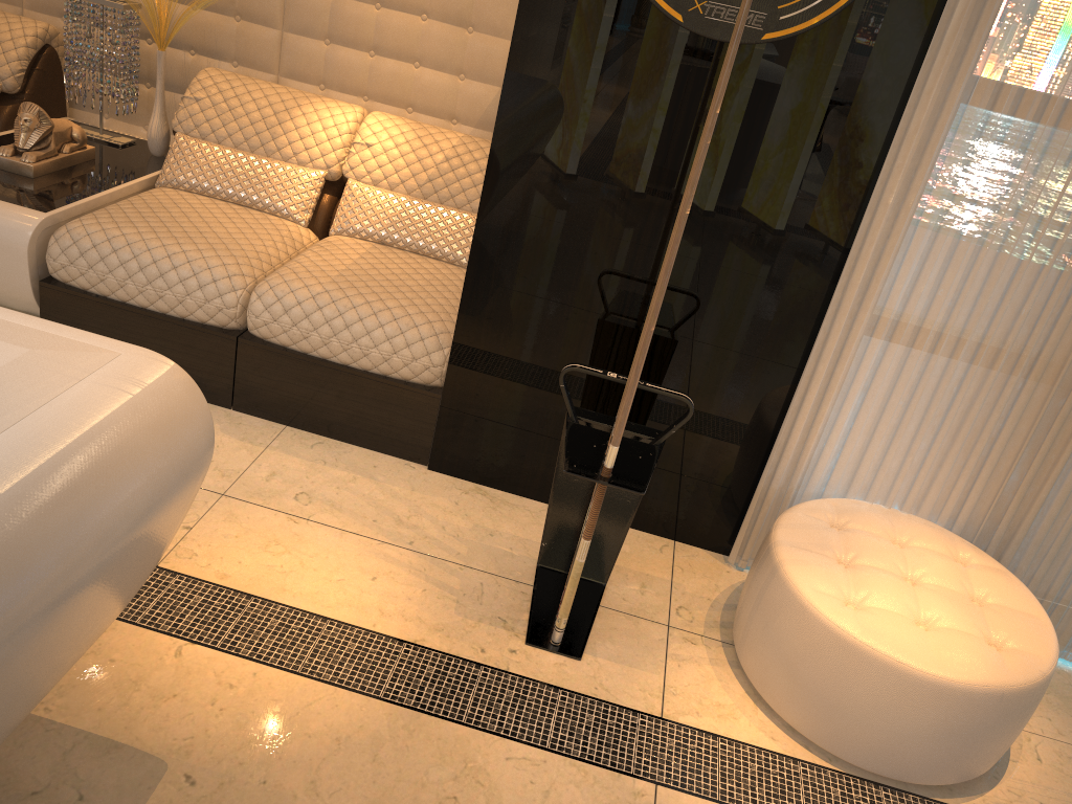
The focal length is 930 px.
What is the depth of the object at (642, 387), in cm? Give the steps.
Edge pixels: (558, 380), (693, 415)
Actual size ≈ 34.1 cm
Size in the image = √((693 − 558)² + (415 − 380)²) = 139 px
Depth = focal length × actual size / size in the image = 930 × 34.1 / 139 = 228.2 cm
